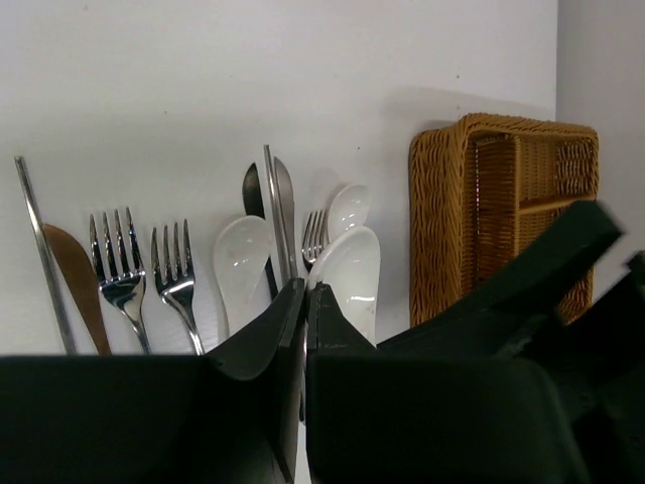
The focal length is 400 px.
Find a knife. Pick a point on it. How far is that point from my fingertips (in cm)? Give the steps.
Where the fingertips would meet: pixel (306, 289), depth ≈ 14.9 cm
Knife: pixel (75, 264), depth ≈ 21.8 cm
Ahead = object depth − fingertip depth = 21.8 − 14.9 = 6.9 cm
Right of the fingertips ≈ -13.2 cm
Down from the fingertips ≈ -0.6 cm
Distance = √(ahead² + right² + down²) = √(6.9² + (-13.2)² + (-0.6)²) = 14.9 cm
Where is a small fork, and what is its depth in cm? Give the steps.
Location: (175, 289)
Opposite edges: (158, 291), (194, 286)
Span in the image = √((194 − 158)² + (291 − 286)²) = 36 px
Actual span ≈ 2.3 cm
Depth = focal length × actual span / span in the image = 400 × 2.3 / 36 = 25.6 cm
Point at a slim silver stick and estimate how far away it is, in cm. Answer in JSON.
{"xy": [43, 249], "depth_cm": 20.9}
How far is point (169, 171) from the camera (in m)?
0.250
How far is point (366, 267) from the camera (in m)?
0.161
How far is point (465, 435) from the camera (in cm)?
3.0
